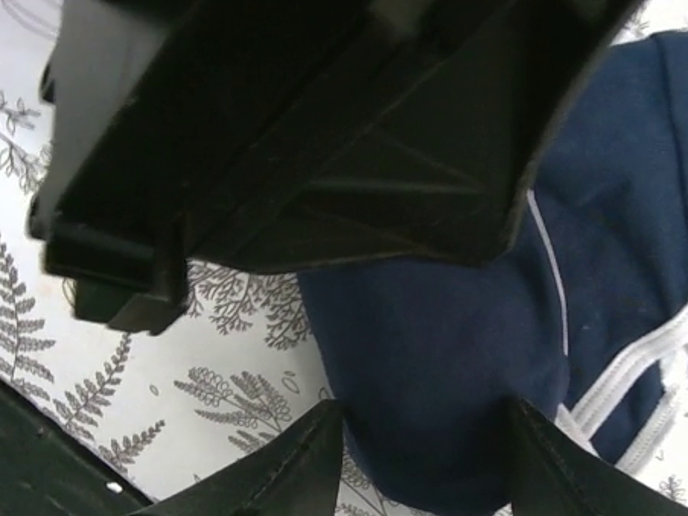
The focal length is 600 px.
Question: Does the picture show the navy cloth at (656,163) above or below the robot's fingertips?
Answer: Above

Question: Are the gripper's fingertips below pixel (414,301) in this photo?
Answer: Yes

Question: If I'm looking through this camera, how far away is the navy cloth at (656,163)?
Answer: 15.2 centimeters

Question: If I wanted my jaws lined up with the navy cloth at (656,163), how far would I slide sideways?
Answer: Right by 5.9 centimeters

